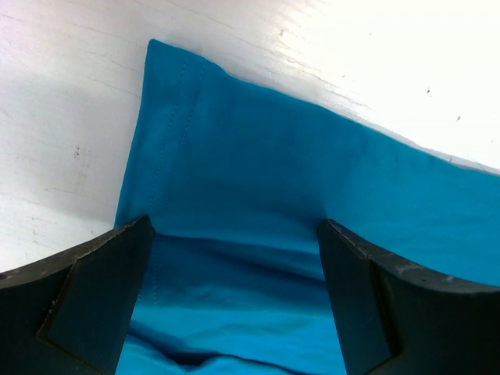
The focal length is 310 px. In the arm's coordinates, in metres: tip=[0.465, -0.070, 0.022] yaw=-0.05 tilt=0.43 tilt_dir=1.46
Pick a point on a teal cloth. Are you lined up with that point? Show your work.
Teal cloth: at (238, 166)
Going straight down, the gripper lands at: (233, 224)
Gap right in the image ≈ 0.003 m
Gap up in the image ≈ 0.031 m
Image right, in the arm's axes = (cos(yaw), sin(yaw)) = (cos(-0.05), sin(-0.05)) = (0.999, -0.050)
Image up, in the arm's axes = (-sin(yaw), cos(yaw)) = (0.050, 0.999)
Move = gap right × image right + gap up × image up = 0.003 × (0.999, -0.050) + 0.031 × (0.050, 0.999) = (0.005, 0.031) m
Goal = tip + move = (0.465, -0.070) + (0.005, 0.031) = (0.470, -0.039) m
Distance to move = √(0.005² + 0.031²) = 0.031 m
Lined up (within 0.02 m)? 0.031 ≥ 0.02, so no
